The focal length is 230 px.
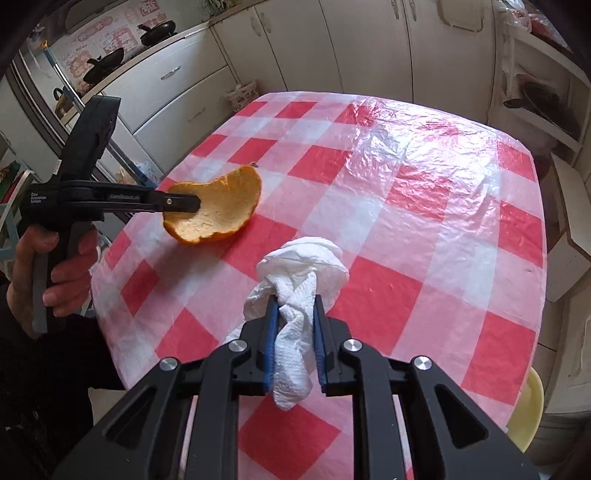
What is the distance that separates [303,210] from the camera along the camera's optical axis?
0.206 meters

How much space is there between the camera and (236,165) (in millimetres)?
278

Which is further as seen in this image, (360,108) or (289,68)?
(289,68)

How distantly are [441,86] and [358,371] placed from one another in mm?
1100

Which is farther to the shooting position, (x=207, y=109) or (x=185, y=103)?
(x=207, y=109)

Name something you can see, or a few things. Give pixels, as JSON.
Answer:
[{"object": "crumpled white paper towel", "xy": [299, 288]}]

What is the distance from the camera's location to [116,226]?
528 mm

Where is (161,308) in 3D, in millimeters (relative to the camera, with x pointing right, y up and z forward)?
(-134, -62, 193)

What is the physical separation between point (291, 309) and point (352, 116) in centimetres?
27.8

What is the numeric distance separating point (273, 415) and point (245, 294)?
9.7 centimetres

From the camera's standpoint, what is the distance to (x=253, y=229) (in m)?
0.211

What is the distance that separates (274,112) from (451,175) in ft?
0.956

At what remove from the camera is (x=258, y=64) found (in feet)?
3.357

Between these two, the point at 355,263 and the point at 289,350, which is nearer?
the point at 289,350

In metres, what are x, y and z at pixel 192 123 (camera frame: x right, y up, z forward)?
(-0.617, 0.742, 1.121)

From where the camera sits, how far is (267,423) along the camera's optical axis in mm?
119

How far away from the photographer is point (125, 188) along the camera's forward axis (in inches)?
4.71

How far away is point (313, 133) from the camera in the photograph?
27.0 centimetres
